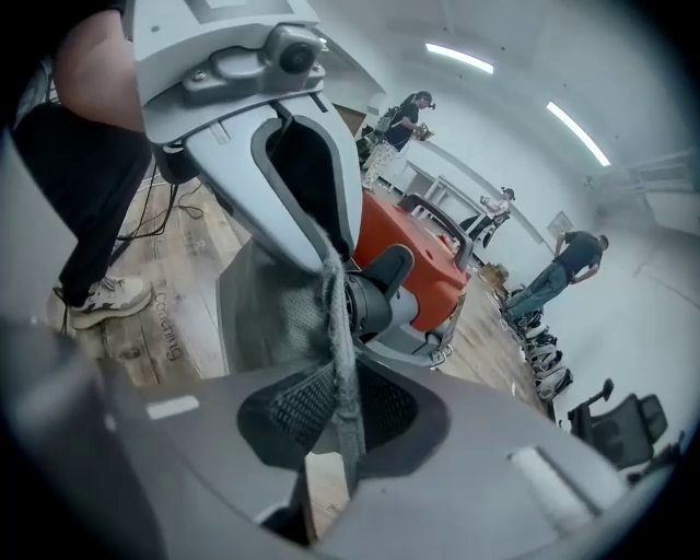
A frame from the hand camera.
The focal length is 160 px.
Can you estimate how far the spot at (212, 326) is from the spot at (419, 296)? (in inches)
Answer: Straight line: 19.7 inches.
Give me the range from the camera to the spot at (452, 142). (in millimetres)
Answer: It's about 2945 millimetres away.
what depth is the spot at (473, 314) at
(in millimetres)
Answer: 1262 millimetres or so.
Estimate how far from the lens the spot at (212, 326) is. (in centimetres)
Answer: Its depth is about 35.9 centimetres.
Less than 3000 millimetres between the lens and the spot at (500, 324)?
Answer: yes
